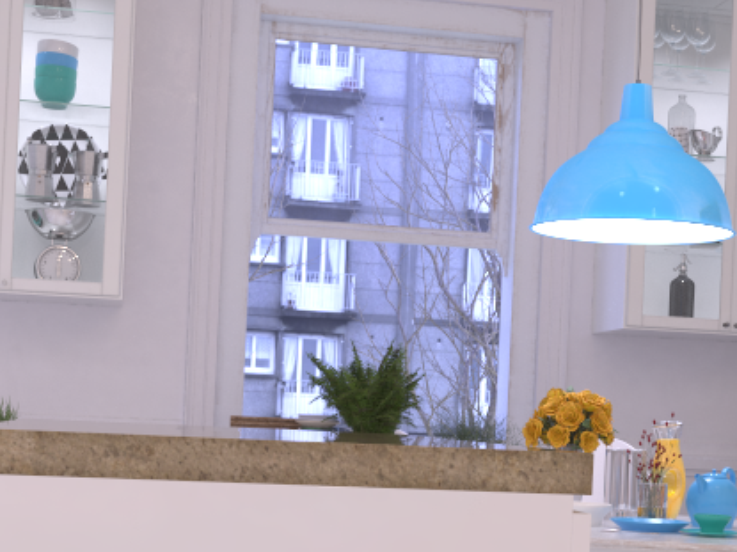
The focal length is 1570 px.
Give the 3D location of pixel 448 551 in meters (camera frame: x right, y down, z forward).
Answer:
(0.08, 0.29, 1.64)

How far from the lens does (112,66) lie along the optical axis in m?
5.50

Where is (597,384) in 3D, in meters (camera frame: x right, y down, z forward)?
(0.89, 0.42, 6.09)

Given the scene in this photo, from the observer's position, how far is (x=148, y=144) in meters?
5.89

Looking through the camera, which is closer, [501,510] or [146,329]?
[501,510]

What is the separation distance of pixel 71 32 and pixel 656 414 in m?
2.61

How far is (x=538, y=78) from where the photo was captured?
6191 millimetres

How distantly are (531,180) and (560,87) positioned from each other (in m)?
0.37

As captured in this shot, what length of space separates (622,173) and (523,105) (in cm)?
209

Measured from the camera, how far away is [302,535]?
1.61 metres

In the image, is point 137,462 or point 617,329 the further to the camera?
point 617,329

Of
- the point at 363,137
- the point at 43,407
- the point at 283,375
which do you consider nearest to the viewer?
the point at 43,407

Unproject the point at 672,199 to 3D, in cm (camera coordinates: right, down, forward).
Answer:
(79, -20, 408)

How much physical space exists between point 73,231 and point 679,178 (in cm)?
224

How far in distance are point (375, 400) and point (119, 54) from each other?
1471mm

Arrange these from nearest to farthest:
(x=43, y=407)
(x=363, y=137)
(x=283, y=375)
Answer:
1. (x=43, y=407)
2. (x=363, y=137)
3. (x=283, y=375)

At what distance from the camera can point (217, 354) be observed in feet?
19.4

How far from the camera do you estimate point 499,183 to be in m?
6.23

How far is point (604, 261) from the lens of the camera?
6002 mm

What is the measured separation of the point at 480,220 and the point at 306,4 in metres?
1.06

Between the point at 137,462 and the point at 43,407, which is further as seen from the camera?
the point at 43,407

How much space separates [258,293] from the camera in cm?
927

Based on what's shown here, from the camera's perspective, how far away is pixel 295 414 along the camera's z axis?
9243 mm
